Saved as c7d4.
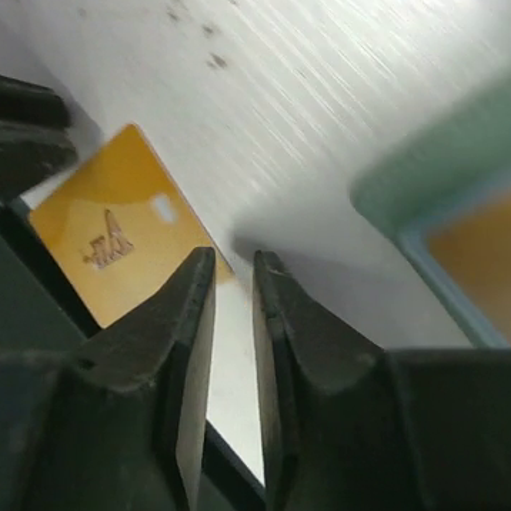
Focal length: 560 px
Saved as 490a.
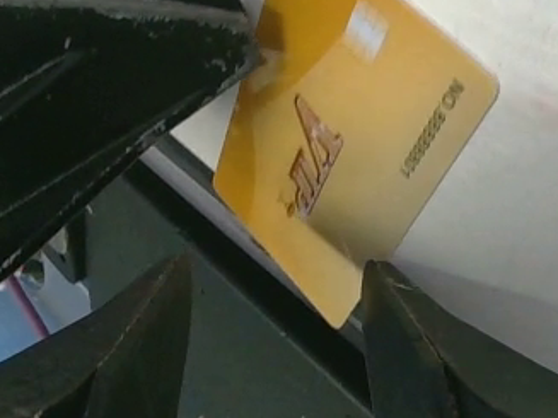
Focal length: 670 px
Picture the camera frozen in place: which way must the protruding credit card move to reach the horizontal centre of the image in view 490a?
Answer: left
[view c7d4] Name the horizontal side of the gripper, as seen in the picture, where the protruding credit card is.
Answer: left
